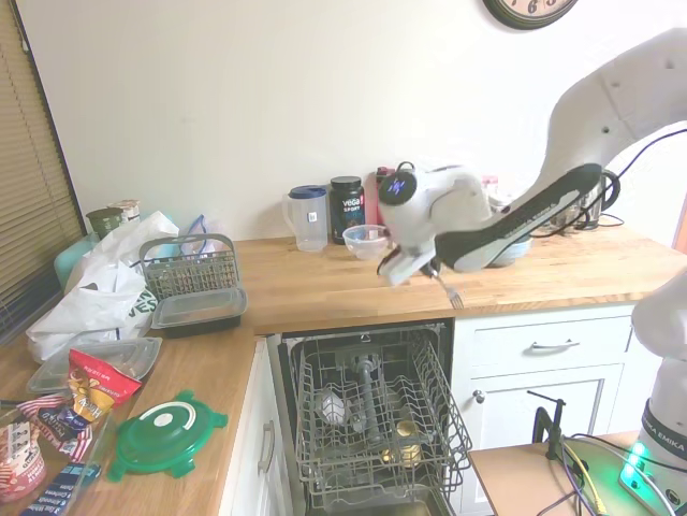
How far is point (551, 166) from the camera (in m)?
0.587
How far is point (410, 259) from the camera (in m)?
0.838
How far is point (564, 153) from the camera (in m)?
0.575
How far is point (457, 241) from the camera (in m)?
0.650
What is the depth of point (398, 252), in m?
0.822
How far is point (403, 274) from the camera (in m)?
0.865
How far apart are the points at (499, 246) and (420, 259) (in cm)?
22.7
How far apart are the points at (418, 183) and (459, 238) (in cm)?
11.1
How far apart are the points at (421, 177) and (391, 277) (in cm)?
23.5
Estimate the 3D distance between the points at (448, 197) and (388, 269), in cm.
20.6
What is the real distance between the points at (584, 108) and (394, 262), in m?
0.407
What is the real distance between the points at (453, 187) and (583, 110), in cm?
20.6
